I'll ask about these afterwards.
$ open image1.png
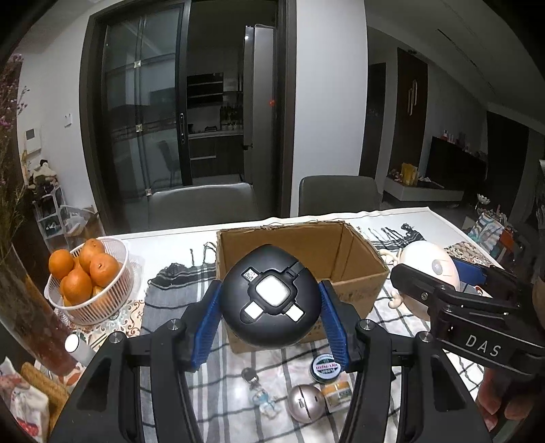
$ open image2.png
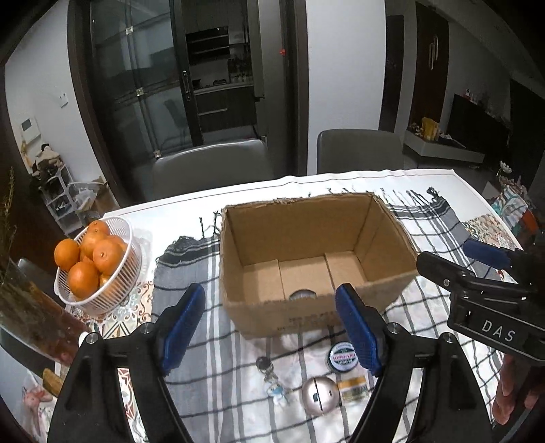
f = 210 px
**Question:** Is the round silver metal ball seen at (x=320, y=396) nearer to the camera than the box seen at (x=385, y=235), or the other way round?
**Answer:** The round silver metal ball.

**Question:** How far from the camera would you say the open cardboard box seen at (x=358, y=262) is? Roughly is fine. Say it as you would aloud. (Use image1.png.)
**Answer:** Thirty-four centimetres.

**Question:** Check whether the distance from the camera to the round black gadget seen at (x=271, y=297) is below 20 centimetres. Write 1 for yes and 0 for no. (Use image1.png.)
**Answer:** 1

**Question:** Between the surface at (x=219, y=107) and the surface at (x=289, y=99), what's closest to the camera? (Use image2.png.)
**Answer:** The surface at (x=289, y=99).

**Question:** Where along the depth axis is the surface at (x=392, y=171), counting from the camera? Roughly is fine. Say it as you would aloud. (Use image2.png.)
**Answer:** Sixty-two centimetres.

